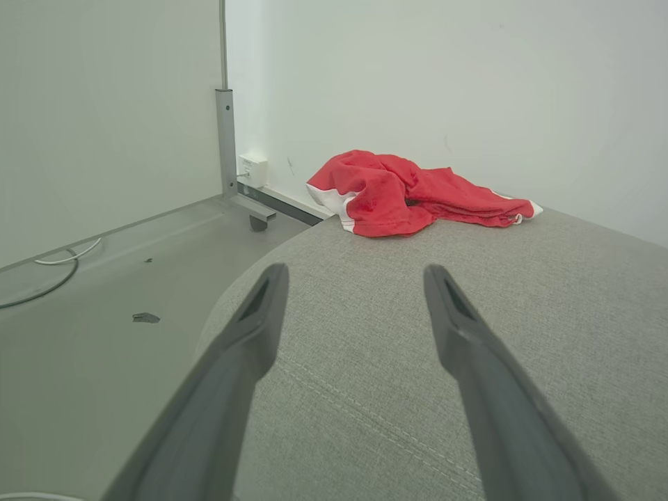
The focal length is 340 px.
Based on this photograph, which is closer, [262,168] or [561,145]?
[561,145]

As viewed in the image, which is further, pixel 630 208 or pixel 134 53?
pixel 134 53

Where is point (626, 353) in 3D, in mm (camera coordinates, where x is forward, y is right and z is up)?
(251, 235, -82)

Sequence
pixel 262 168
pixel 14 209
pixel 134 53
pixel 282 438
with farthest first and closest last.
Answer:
pixel 262 168
pixel 134 53
pixel 14 209
pixel 282 438

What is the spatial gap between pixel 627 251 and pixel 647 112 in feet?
1.137

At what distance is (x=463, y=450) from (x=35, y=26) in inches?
35.09

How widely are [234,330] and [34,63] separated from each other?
81.7cm

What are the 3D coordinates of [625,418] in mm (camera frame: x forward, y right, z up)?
(211, 201, -116)

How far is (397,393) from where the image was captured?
0.241 metres

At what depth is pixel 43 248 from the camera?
2.337 ft

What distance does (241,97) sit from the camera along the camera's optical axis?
3.491ft

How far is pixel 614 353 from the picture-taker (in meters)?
0.250

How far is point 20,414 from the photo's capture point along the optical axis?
0.472 metres

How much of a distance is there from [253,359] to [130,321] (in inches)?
28.07

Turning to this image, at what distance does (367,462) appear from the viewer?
0.218 meters

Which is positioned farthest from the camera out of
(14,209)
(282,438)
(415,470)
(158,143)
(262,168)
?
(262,168)

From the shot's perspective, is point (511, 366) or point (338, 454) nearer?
point (511, 366)

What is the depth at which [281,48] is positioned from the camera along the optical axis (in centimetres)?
92.3

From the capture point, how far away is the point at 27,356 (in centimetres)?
56.2

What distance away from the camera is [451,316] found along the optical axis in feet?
0.270

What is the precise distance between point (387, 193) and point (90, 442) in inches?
20.92

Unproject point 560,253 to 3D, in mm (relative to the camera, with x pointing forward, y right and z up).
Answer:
(368, 257, -3)

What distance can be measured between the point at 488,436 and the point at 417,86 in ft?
2.689
